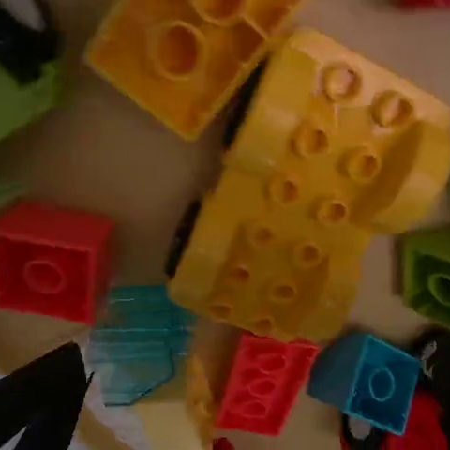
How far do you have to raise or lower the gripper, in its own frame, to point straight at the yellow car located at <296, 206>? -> 0.031 m up
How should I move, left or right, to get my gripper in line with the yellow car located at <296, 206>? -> right
